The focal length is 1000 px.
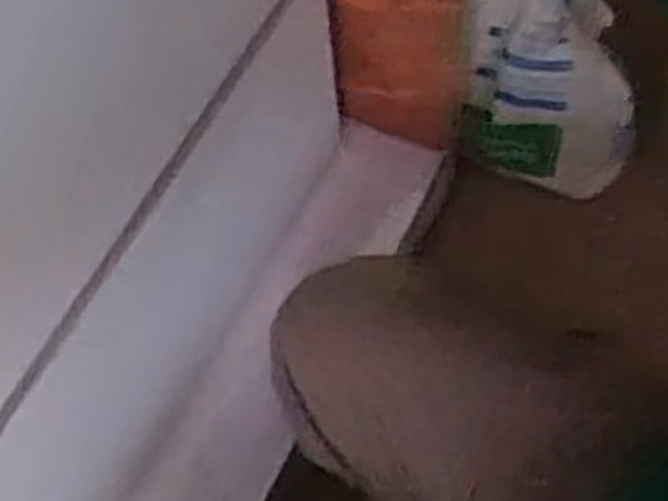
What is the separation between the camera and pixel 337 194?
1.066 m

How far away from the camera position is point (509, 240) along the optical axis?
46.78 inches

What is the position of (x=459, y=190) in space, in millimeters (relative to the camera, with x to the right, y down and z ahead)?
(144, -70, 1148)

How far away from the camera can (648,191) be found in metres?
1.156

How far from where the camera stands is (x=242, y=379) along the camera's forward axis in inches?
40.79

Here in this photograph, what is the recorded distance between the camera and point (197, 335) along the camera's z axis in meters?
1.028

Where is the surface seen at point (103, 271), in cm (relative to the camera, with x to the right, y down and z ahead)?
(-17.4, 1.5, 75.5)

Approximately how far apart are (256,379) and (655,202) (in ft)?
1.668

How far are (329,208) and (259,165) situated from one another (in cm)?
9.1

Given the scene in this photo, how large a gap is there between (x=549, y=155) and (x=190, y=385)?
471 mm

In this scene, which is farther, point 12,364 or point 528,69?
point 528,69

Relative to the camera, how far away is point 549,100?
1.059 metres

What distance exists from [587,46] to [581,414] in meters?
0.481

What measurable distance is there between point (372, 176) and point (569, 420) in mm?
424

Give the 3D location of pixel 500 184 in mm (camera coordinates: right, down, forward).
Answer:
(192, -77, 1149)

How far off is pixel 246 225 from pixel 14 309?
0.346 meters

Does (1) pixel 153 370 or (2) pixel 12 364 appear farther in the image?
(1) pixel 153 370

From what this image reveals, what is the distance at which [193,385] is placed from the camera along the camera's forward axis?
102.1 centimetres

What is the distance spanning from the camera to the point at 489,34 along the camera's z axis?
107.0 cm

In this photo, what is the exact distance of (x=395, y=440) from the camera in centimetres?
75.4

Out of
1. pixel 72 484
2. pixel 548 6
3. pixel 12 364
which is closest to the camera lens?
pixel 12 364

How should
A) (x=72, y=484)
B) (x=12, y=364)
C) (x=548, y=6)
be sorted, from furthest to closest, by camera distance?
1. (x=548, y=6)
2. (x=72, y=484)
3. (x=12, y=364)

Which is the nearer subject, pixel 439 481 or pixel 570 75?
pixel 439 481
